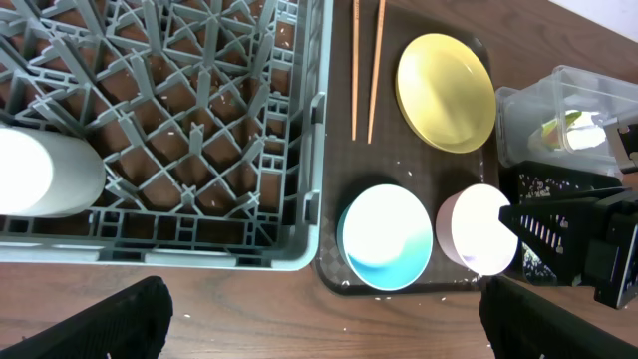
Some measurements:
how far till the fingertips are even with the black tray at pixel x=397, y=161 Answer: about 13.4 inches
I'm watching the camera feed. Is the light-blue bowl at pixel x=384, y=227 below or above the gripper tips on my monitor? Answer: above
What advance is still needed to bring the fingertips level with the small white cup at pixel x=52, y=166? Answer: about 5.2 inches
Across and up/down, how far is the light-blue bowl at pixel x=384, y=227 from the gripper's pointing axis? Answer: 3.1 inches right and 6.5 inches down
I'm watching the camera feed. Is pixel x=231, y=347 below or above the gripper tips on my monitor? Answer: below
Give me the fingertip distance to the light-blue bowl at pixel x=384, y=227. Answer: about 12.9 inches
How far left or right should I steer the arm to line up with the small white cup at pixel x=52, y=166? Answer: 7.3 inches left
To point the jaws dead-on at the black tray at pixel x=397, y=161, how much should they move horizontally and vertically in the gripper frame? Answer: 4.1 inches right and 4.0 inches down
